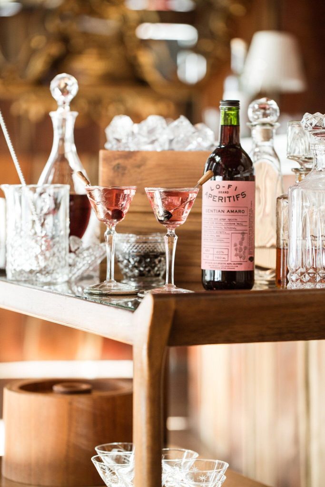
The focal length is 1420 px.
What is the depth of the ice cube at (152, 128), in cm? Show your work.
Opposite edges: (138, 126), (166, 126)
Real size ≈ 5.1 cm
Size in pixels = 166 - 138 = 28 px
Depth = focal length × real size / size in pixels = 1420 × 5.1 / 28 = 258.6 cm
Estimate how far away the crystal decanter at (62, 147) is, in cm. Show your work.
Opposite edges: (55, 76), (73, 238)
Real size ≈ 29.7 cm
Size in pixels = √((73 - 55)² + (238 - 76)²) = 163 px
Depth = focal length × real size / size in pixels = 1420 × 29.7 / 163 = 258.7 cm
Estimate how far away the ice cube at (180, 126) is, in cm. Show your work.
Opposite edges: (171, 135), (190, 122)
Real size ≈ 4.1 cm
Size in pixels = √((190 - 171)² + (135 - 122)²) = 23 px
Depth = focal length × real size / size in pixels = 1420 × 4.1 / 23 = 253.1 cm
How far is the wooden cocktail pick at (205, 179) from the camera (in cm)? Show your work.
Opposite edges: (195, 187), (212, 171)
Real size ≈ 3.4 cm
Size in pixels = √((212 - 195)² + (187 - 171)²) = 23 px
Depth = focal length × real size / size in pixels = 1420 × 3.4 / 23 = 209.9 cm
